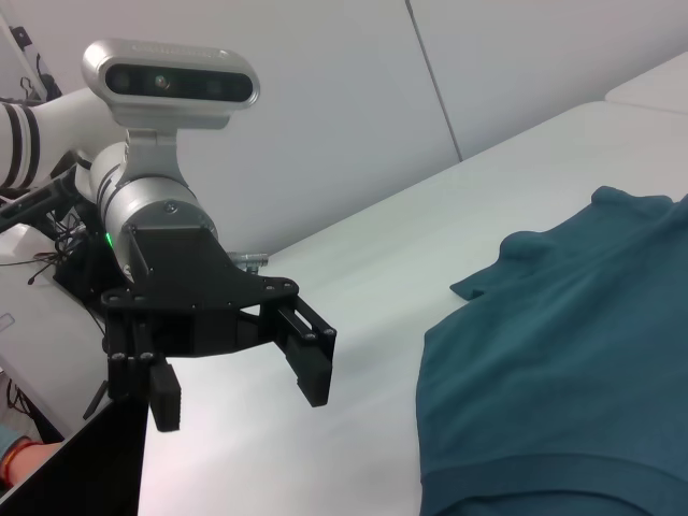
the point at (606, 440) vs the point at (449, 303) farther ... point at (449, 303)
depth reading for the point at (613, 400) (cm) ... 36.6
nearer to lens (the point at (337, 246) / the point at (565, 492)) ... point at (565, 492)
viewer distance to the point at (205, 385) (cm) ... 59.7
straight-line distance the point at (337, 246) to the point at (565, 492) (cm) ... 47.1
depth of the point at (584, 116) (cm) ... 80.0
